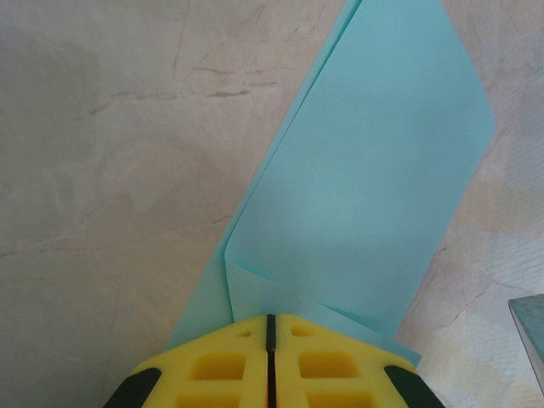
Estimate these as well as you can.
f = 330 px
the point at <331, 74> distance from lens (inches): 3.4
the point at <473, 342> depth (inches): 8.1
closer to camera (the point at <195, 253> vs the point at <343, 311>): point at <195, 253>
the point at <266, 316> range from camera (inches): 3.4
